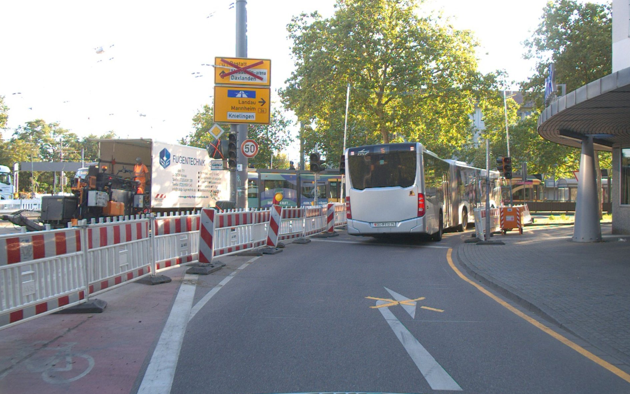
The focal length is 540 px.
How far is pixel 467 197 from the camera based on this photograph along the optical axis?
24964 millimetres

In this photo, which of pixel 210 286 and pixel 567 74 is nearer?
pixel 210 286

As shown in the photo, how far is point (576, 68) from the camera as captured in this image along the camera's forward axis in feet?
96.4

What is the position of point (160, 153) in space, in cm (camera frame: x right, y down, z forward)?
(-608, -165, 2117)

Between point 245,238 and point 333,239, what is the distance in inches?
247

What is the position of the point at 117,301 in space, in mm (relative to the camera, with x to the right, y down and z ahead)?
(-2695, 1360, 7352)

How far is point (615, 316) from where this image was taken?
671 centimetres

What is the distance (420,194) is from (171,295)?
9578 mm

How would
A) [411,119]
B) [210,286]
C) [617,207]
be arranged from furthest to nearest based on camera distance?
[411,119], [617,207], [210,286]

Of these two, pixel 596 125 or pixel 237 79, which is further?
pixel 237 79

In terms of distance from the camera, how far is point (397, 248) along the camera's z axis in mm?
15923

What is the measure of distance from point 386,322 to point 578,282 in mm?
4274

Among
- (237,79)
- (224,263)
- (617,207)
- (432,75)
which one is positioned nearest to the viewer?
(224,263)

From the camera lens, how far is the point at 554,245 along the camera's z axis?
15496mm

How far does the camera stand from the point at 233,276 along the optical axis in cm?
985

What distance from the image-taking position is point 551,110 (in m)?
12.7

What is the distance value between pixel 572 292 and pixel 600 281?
119 centimetres

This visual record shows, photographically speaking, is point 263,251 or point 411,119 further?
point 411,119

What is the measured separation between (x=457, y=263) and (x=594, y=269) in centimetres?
308

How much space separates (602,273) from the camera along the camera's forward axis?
9912mm

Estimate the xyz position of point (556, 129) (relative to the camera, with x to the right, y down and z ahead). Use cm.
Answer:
(672, -180, 1484)

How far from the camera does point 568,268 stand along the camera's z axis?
34.9 ft

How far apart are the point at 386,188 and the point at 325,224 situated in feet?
15.3
